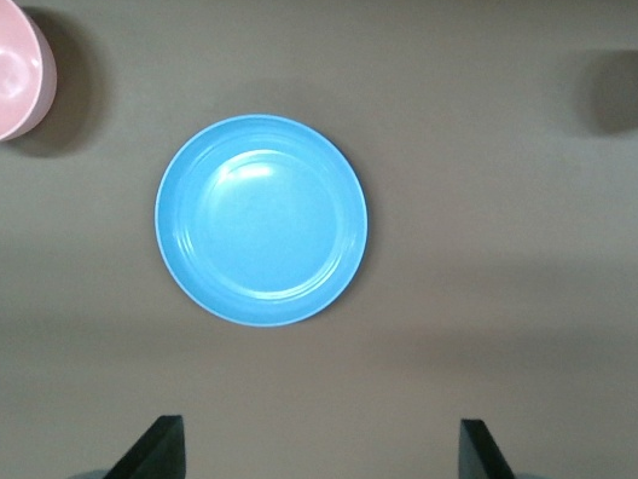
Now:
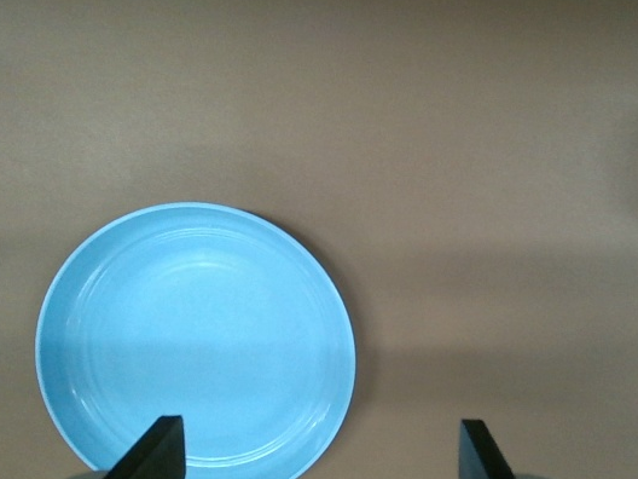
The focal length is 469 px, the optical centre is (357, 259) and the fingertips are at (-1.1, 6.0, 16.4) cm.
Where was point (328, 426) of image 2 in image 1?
[346, 270]
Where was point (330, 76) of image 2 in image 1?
[350, 30]
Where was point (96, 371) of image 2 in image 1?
[193, 235]
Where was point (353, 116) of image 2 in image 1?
[366, 58]
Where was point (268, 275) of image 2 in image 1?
[308, 168]
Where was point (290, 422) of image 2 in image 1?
[321, 270]
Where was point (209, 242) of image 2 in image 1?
[268, 144]
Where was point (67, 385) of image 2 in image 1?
[174, 242]
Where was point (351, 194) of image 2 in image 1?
[365, 112]
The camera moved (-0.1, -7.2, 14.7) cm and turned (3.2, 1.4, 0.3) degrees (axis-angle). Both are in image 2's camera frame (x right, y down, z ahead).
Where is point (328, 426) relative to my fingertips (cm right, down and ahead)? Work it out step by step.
Same point in image 1: (346, 270)
Lens distortion: small
Corrected for the turn = (346, 270) rotated by (-3.2, -1.4, -0.3) degrees = (335, 296)
Parallax in y = 296 - 426 = -130 px
Pixels from centre = 296 - 259 = 37 px
Depth = (focal length * move down - pixels from centre * move ahead) / parallax = (469 * (-7.2) - 37 * 14.7) / (-130) = (-3376.8 - 543.9) / (-130) = -3920.7 / (-130) = 30.2 cm
Right of the camera = (x - centre x) * depth / focal length = (328 - 357) * 30.2 / 469 = -1.9 cm
Down from the camera = (y - centre y) * depth / focal length = (426 - 259) * 30.2 / 469 = 10.8 cm
Offset = (right, down, depth) - fingertips = (-1.9, 10.8, 30.2) - (-1.1, 6.0, 16.4) = (-0.8, 4.8, 13.8) cm
Between the fingers? no
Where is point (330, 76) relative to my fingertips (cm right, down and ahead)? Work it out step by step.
Same point in image 1: (350, 30)
Lens distortion: small, but there's too little parallax to triangulate reliably
Depth ~ 29.7 cm
Right of the camera = (x - centre x) * depth / focal length = (330 - 357) * 29.7 / 469 = -1.7 cm
Down from the camera = (y - centre y) * depth / focal length = (76 - 259) * 29.7 / 469 = -11.6 cm
Offset = (right, down, depth) - fingertips = (-1.7, -11.6, 29.7) - (-1.1, 6.0, 16.4) = (-0.6, -17.6, 13.3) cm
Between the fingers? no
